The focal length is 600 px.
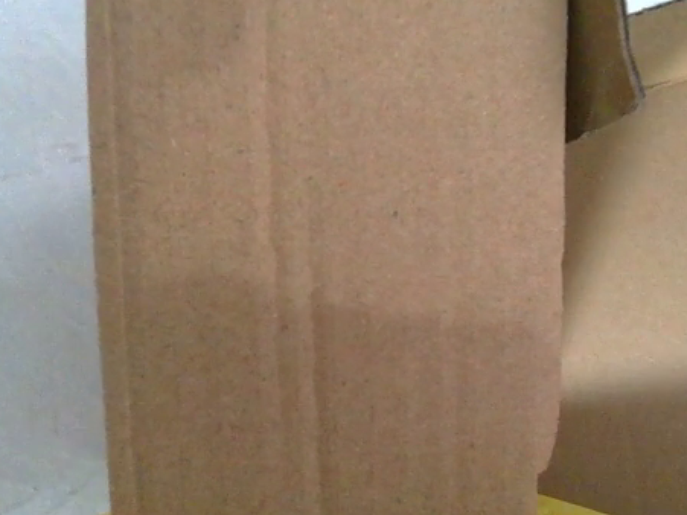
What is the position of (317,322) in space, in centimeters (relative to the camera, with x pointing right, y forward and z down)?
(-0.3, 5.9, 0.6)

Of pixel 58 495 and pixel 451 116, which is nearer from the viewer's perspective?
pixel 451 116

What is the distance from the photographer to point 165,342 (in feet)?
0.187

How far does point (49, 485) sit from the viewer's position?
160 mm

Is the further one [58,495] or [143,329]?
[58,495]

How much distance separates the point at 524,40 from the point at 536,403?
3.9cm

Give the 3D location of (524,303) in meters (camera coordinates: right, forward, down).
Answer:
(0.020, 0.065, 0.005)

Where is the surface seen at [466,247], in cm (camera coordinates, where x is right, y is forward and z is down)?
(1.3, 6.3, -0.1)

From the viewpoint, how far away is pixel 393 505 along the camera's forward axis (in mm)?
61

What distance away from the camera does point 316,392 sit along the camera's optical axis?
0.059 m

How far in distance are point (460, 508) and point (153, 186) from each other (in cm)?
4.6

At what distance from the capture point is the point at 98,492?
16.7cm

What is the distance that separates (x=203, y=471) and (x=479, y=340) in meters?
0.031

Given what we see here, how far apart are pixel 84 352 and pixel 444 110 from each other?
0.145 metres

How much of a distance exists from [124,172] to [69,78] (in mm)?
145

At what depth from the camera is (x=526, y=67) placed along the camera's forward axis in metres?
0.064

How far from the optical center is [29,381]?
0.162 metres

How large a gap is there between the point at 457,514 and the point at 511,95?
45 millimetres

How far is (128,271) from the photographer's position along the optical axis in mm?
57

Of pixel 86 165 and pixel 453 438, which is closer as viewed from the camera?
pixel 453 438

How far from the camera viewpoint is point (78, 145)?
17.9 cm
